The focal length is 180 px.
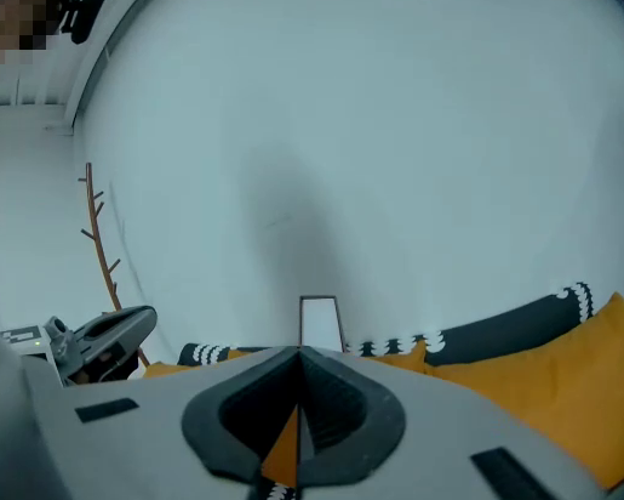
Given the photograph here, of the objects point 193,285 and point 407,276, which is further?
point 193,285

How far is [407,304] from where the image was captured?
0.425 meters

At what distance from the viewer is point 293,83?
0.362m

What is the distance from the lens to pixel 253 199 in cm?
47.0

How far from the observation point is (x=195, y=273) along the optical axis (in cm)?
60.8

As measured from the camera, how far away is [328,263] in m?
0.457

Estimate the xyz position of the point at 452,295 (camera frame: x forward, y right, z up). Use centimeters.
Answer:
(38.9, 35.0, -11.1)

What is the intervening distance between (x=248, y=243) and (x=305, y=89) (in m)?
0.437

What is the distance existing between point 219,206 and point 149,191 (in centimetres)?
43.1

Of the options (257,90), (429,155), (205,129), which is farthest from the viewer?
(205,129)

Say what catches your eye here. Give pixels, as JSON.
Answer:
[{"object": "orange cushion", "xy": [551, 368]}, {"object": "bare brown branch", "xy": [97, 239]}, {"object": "book", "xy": [319, 322]}]

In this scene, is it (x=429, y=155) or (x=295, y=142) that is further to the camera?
(x=295, y=142)

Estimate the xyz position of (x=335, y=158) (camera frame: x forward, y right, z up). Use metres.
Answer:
(0.392, 0.055, 0.209)

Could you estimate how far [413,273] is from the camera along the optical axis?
15.98 inches

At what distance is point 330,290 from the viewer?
1.552 ft

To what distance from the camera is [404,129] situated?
0.337 metres

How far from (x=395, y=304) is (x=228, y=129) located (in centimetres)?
65.9

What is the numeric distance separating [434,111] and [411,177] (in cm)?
16.6
